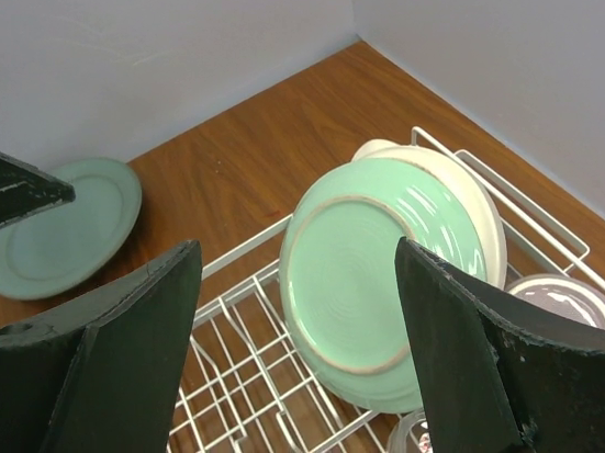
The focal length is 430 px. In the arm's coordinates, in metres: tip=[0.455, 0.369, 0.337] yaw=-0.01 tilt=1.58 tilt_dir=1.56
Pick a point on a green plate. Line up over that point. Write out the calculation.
Green plate: at (374, 283)
Going straight down, the gripper lands at: (359, 425)
Offset right in the picture ≈ 0.026 m
Offset up in the picture ≈ 0.074 m
Picture right, in the arm's axes = (cos(yaw), sin(yaw)) = (cos(-0.01), sin(-0.01)) = (1.000, -0.010)
Picture up, in the arm's axes = (-sin(yaw), cos(yaw)) = (0.010, 1.000)
Move = offset right · picture right + offset up · picture up = 0.026 · (1.000, -0.010) + 0.074 · (0.010, 1.000) = (0.027, 0.074) m
New position = tip + move = (0.455, 0.369) + (0.027, 0.074) = (0.482, 0.443) m
Length of the move = √(0.027² + 0.074²) = 0.079 m
Already lined up (within 0.02 m)? 0.079 ≥ 0.02, so no
